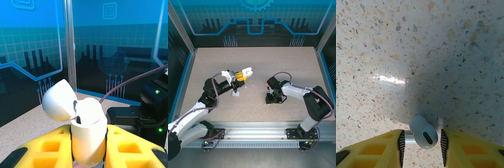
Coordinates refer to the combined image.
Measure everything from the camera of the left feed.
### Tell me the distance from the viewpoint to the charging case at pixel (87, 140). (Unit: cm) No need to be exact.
7 centimetres

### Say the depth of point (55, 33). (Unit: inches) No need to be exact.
31 inches

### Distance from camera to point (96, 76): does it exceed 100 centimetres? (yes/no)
No

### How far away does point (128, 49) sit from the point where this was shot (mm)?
707 millimetres

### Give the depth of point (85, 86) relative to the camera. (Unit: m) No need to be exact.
0.94 metres

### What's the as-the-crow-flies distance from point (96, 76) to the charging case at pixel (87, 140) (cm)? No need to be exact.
80 centimetres

